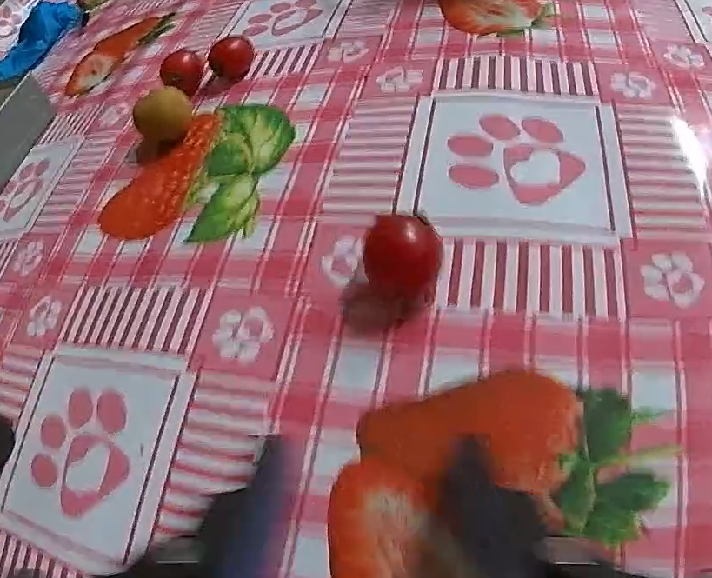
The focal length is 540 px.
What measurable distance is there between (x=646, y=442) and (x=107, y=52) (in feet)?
1.238

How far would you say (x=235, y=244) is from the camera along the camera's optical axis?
181mm

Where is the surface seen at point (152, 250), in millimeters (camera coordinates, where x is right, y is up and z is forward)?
(-76, 15, 192)

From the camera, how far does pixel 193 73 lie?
24.0 centimetres

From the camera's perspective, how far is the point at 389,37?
234mm

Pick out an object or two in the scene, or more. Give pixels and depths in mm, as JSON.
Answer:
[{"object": "green-brown fruit", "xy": [163, 115], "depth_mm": 213}, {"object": "cherry tomato", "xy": [403, 256], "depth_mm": 140}]

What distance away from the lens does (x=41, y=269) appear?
0.205 m

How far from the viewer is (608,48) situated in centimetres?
19.8

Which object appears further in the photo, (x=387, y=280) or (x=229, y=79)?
(x=229, y=79)

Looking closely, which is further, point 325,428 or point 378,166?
point 378,166

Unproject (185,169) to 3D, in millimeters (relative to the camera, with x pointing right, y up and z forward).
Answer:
(-71, 50, 214)

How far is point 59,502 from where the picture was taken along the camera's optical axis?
142mm

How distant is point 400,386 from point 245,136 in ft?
0.429

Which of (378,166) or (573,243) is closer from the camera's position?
(573,243)

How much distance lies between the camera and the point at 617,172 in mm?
161

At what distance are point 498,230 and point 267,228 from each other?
3.04 inches

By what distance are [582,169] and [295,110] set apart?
11.8 cm

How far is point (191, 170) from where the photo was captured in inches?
8.35
